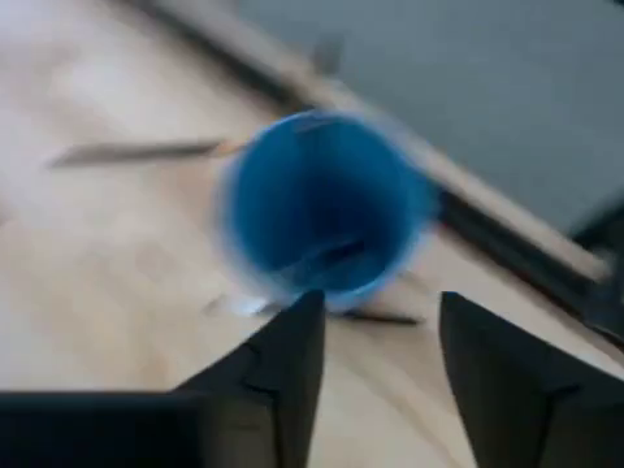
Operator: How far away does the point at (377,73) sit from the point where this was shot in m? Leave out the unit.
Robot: 1.318
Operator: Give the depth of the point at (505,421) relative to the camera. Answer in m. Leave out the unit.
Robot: 0.068
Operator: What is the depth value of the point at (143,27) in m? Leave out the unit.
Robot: 0.384
